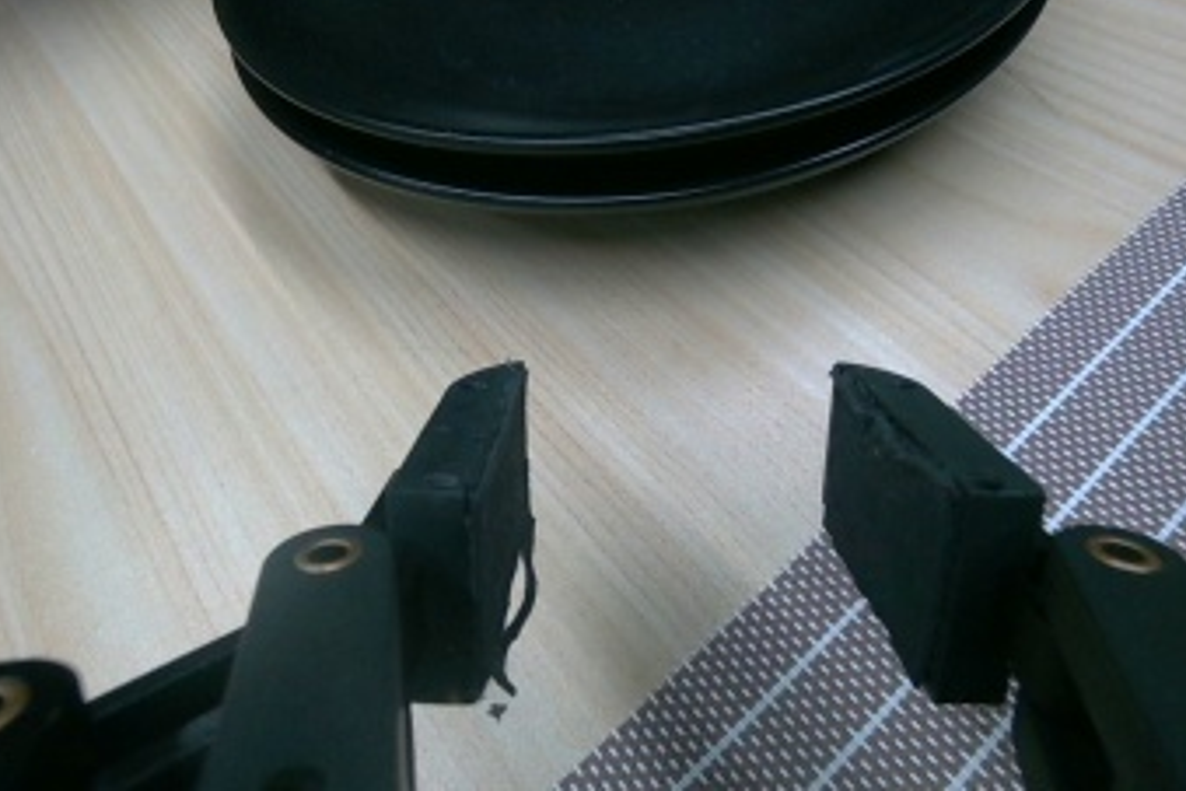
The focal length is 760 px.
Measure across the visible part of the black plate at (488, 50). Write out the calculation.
True span ≈ 14.9 cm
Opposite edges: (236, 52), (967, 52)
Span in pixels = 967 - 236 = 731 px
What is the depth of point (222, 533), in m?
0.14
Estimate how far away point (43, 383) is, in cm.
16.7
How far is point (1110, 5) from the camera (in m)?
0.20
